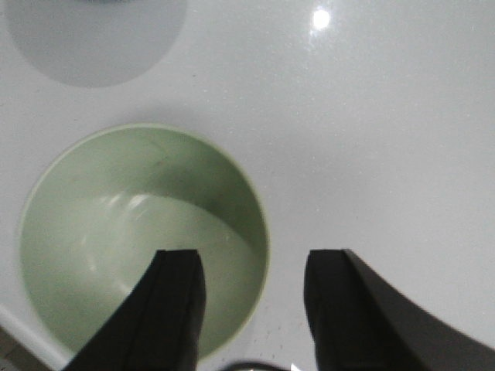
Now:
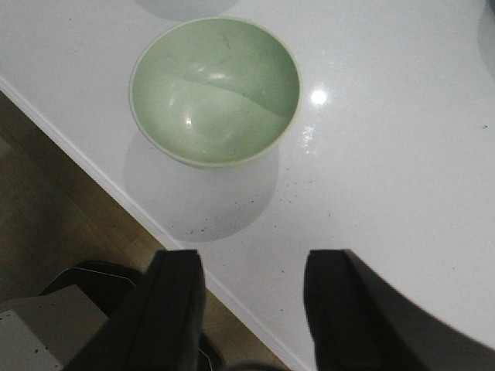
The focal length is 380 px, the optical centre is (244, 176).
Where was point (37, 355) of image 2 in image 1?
out of view
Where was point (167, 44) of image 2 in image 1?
[60, 172]
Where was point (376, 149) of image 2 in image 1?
[393, 262]
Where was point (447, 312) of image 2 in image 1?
out of view
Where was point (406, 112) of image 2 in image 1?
[435, 197]
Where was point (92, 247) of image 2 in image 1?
hidden
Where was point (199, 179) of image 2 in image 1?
hidden
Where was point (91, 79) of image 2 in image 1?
out of view
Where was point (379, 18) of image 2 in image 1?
[391, 40]
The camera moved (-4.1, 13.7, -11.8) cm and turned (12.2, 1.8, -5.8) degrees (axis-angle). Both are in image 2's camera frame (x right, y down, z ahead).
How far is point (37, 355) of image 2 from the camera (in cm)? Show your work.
In image 1: out of view, so can't triangulate
Estimated depth ≈ 59.1 cm
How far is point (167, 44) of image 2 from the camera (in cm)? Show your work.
In image 1: (60, 172)
Lens distortion: small
Corrected for the turn = (60, 172) rotated by (-12.2, -1.8, 5.8) degrees = (39, 234)
Disparity in y = 234 - 44 = 190 px
Pixels from centre = 234 - 176 = 58 px
Depth = (focal length * move down - pixels from centre * move ahead) / disparity = (380 * 13.7 - 58 * (-11.8)) / 190 = (5206 - (-684.4)) / 190 = 5890.4 / 190 = 31.0 cm
